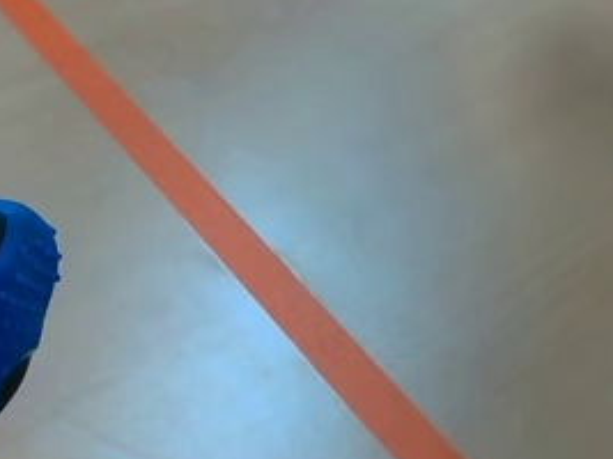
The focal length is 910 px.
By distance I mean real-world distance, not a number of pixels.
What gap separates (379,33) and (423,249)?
140mm

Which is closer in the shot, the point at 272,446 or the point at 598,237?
the point at 272,446

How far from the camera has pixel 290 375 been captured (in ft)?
1.124

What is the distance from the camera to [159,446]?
1.058 ft

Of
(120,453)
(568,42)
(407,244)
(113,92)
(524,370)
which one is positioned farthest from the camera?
(568,42)

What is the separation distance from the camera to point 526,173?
41.3 centimetres

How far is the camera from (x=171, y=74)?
0.439 m

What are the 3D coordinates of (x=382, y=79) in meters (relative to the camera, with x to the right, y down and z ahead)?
(0.038, -0.075, 0.446)

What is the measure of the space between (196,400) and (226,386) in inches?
0.48

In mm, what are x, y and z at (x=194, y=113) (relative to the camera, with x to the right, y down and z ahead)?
(-53, -54, 423)

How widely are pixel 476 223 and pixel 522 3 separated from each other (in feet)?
0.539

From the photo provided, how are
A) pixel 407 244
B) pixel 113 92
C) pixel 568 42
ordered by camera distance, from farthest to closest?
1. pixel 568 42
2. pixel 113 92
3. pixel 407 244

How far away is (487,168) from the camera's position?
1.358 feet

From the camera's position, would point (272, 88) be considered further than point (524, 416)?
Yes

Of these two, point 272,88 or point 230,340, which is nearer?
point 230,340

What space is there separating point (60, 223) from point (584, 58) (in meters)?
0.277

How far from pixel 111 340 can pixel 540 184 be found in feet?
0.662

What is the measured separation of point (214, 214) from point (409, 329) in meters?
0.097

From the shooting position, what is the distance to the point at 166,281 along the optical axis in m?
0.365

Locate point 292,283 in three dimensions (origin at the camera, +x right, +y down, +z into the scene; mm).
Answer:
(-5, 22, 368)

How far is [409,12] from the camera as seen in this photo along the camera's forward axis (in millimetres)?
480

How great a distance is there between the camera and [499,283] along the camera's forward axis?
37.4cm

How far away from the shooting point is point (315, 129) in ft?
1.383
